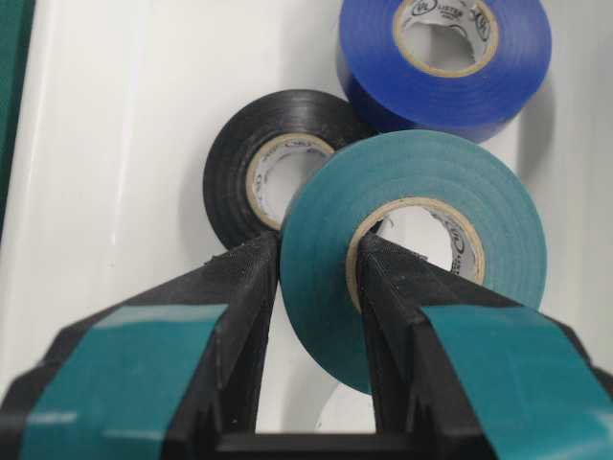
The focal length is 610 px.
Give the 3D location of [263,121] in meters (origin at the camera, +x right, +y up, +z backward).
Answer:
(-0.012, 0.038, -0.223)

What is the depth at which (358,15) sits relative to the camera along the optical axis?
8.31 inches

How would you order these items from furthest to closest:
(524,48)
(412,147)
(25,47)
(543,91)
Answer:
1. (25,47)
2. (543,91)
3. (524,48)
4. (412,147)

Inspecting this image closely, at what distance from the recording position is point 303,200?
14.3 cm

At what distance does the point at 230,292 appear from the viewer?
103 mm

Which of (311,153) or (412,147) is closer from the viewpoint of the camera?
(412,147)

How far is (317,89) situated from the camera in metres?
0.240

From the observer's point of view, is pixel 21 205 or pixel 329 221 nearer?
pixel 329 221

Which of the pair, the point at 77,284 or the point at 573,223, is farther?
the point at 77,284

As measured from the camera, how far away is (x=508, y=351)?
0.076 metres

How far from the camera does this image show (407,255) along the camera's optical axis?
0.121m

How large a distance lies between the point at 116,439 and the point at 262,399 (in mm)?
171

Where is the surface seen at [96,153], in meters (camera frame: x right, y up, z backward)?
(-0.080, 0.029, -0.243)

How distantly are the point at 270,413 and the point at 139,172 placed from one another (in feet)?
0.355

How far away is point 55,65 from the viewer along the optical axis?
0.243 m

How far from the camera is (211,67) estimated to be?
0.811 ft

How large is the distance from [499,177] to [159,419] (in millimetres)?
105

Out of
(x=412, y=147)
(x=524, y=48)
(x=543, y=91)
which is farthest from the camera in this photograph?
(x=543, y=91)

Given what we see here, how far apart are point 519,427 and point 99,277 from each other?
0.664 ft

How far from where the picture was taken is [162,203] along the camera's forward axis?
0.800 ft

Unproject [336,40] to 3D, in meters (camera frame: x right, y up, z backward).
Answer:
(0.015, 0.066, -0.217)

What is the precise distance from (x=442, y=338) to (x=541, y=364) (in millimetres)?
12

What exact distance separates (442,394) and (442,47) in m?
0.190
